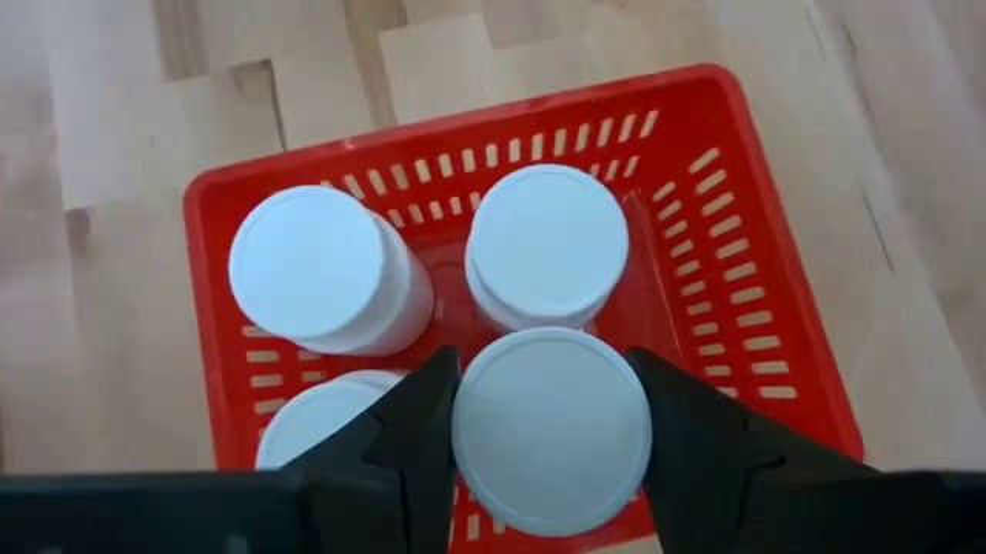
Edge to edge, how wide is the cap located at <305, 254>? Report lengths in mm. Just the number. 35
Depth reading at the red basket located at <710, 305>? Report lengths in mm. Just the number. 157
